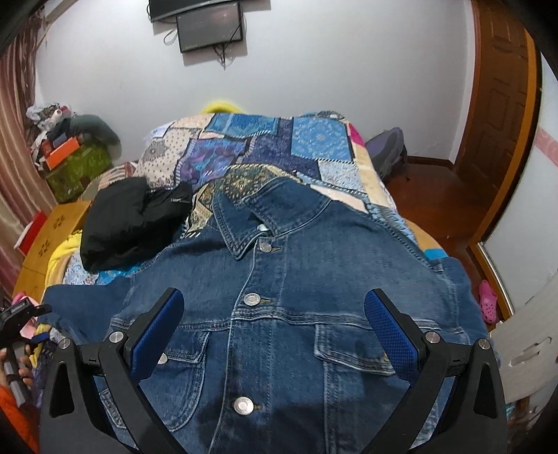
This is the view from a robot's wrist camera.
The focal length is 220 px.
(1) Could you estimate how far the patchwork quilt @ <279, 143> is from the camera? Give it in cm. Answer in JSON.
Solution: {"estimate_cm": 61.8}
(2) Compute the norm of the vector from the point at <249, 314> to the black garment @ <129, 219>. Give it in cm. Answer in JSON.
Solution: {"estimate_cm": 29.8}
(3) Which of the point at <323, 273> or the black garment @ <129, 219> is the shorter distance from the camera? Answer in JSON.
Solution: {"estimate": "point at <323, 273>"}
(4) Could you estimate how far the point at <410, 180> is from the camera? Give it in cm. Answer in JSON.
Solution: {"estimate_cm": 137.1}
